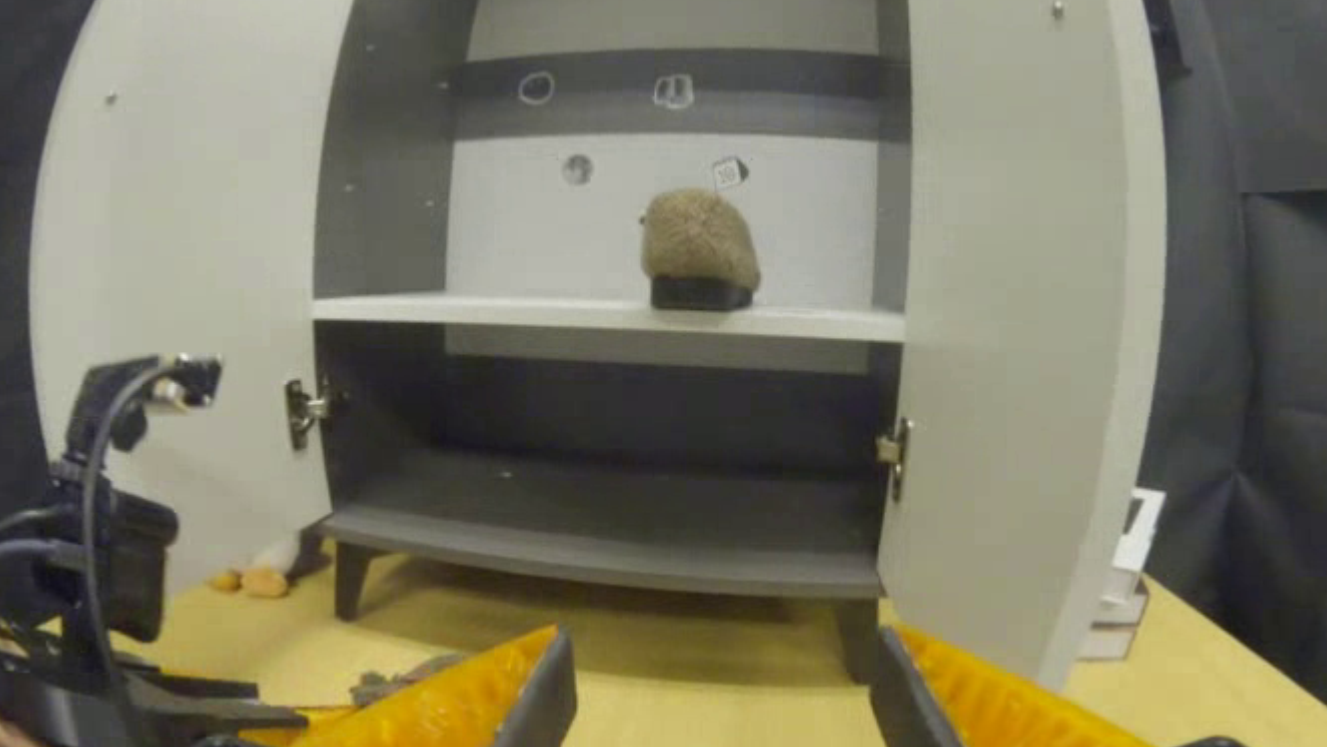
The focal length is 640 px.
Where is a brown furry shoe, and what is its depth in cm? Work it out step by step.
Position in the image: (695, 245)
Edge pixels: (643, 249), (753, 249)
Size in pixels = 753 - 643 = 110 px
Physical size: about 6.8 cm
Distance = focal length * physical size / size in pixels = 640 * 6.8 / 110 = 39.6 cm
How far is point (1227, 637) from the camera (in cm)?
44.1
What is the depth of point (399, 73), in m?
0.51
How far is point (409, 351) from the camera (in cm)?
61.1
